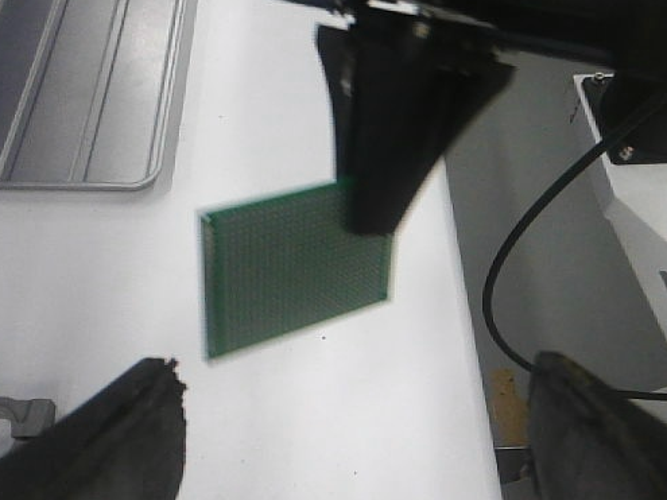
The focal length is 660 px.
Q: What is the true 3D distance from the spot at (24, 433) to the spot at (658, 309)?
A. 3.6 inches
B. 7.6 inches
C. 15.9 inches
A: C
Q: What depth would a depth sensor at the camera report for the spot at (658, 309)?
A. 12.9 inches
B. 36.9 inches
C. 18.3 inches
D. 26.0 inches
A: C
Q: distance camera the spot at (24, 433)
A. 21.3 inches
B. 12.4 inches
A: B
Q: For this image, determine the depth of the spot at (383, 484).
A. 12.6 inches
B. 17.6 inches
A: A
Q: Less than 28 inches from the camera: is that where the spot at (14, 85) is?
A. No
B. Yes
A: B
Q: camera distance: the spot at (386, 64) less than the spot at (213, 42)?
A. Yes
B. No
A: A
